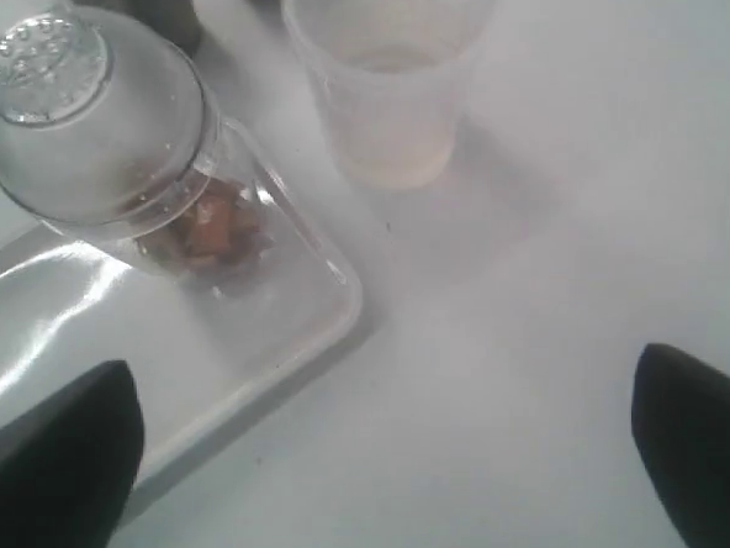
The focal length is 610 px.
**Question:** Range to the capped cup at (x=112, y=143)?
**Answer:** 21.8 centimeters

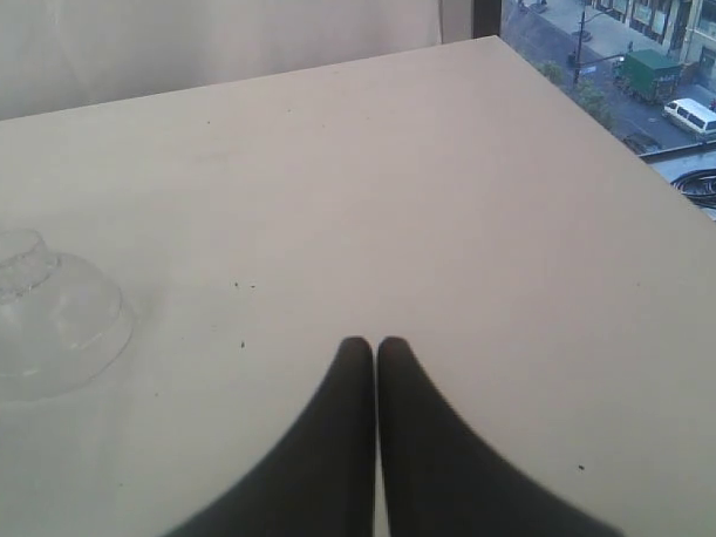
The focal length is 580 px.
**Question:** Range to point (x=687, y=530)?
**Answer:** 25.0 centimeters

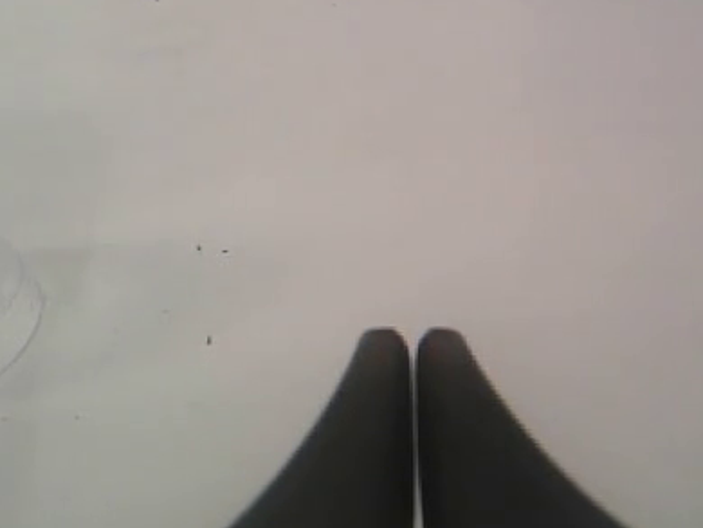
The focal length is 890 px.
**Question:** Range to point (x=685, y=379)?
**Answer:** 31.5 centimeters

